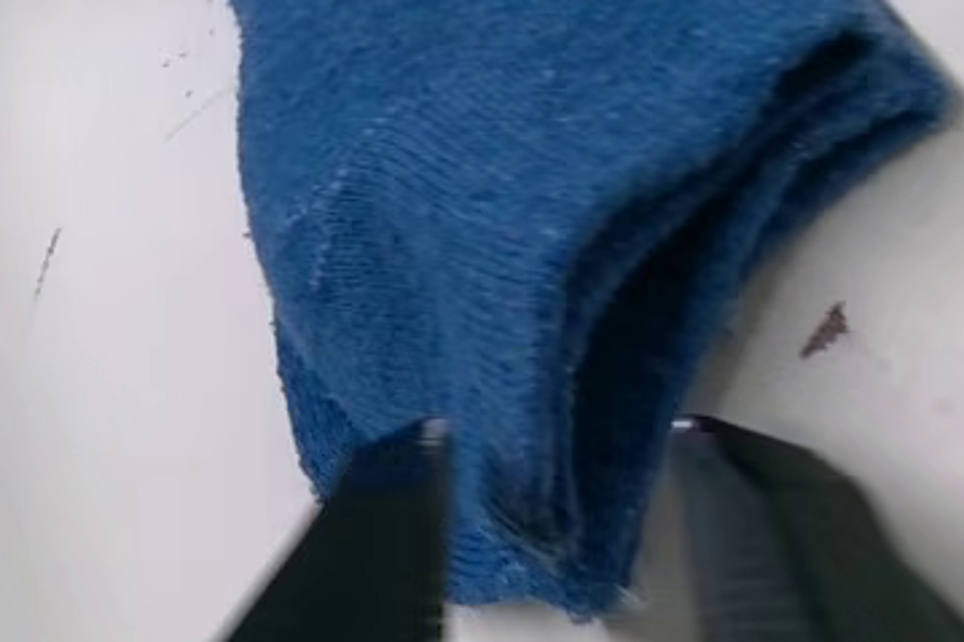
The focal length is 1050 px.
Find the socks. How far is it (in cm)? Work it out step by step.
Pixel: (482, 81)
Endpoints: (245, 189), (919, 43)
Size in pixels = sqrt((919 - 245)^2 + (189 - 43)^2) = 690 px
Physical size: about 8.3 cm
Distance = focal length * physical size / size in pixels = 1050 * 8.3 / 690 = 12.6 cm
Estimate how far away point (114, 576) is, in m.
0.166
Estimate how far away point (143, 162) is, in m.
0.192
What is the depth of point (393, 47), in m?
0.129
